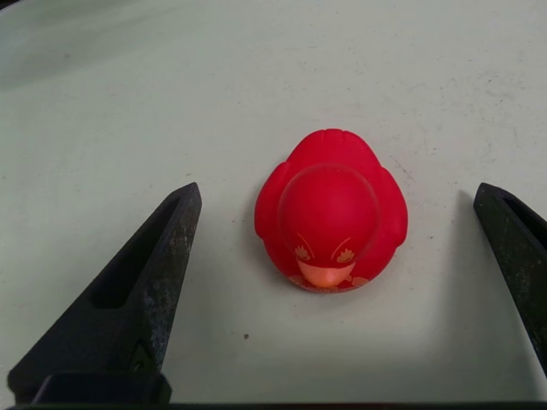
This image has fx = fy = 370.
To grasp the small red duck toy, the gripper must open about 45 mm.
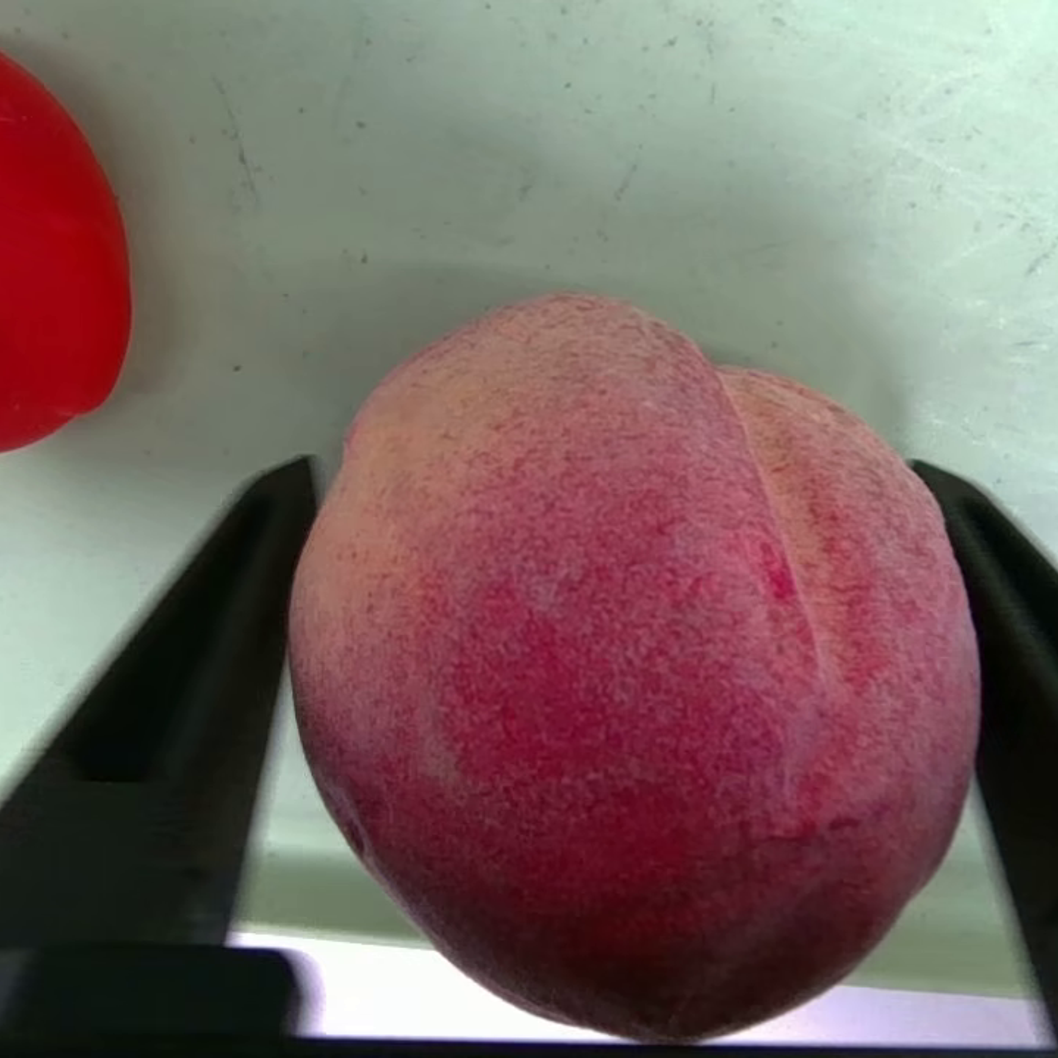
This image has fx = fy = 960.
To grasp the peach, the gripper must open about 58 mm.
